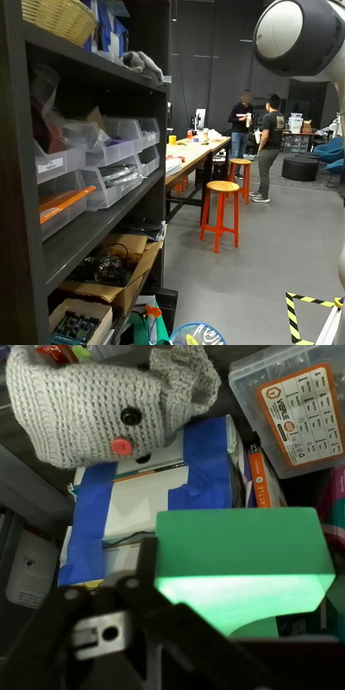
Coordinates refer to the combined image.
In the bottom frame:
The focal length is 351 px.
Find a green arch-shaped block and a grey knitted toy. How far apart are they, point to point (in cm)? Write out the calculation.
Green arch-shaped block: pixel (240, 541), depth ≈ 14.8 cm
Grey knitted toy: pixel (90, 412), depth ≈ 29.7 cm
Offset in the image plane ≈ 14.1 cm
Depth offset = 29.7 - 14.8 = 14.9 cm
Total distance = sqrt(offset in the image plane^2 + depth offset^2) = sqrt(14.1^2 + 14.9^2) = 20.5 cm
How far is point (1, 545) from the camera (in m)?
0.525
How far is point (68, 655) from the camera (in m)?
0.096
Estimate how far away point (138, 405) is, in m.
0.289
